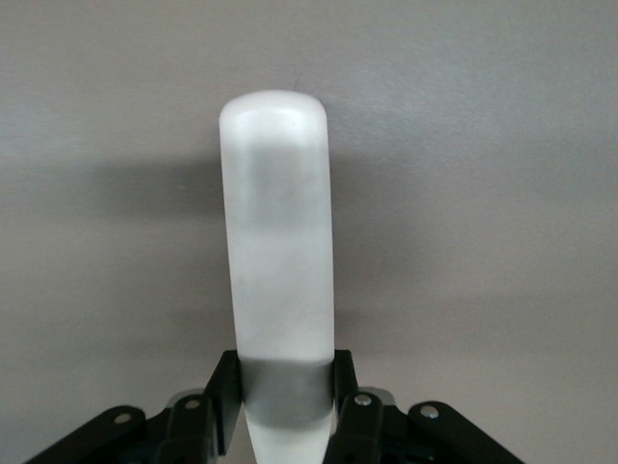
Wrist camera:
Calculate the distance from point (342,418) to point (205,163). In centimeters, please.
approx. 13 cm
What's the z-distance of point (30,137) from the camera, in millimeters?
approx. 184 mm
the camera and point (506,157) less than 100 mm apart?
no
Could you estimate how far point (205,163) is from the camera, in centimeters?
approx. 18 cm
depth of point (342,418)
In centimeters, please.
approx. 11 cm
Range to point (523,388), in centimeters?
approx. 21 cm
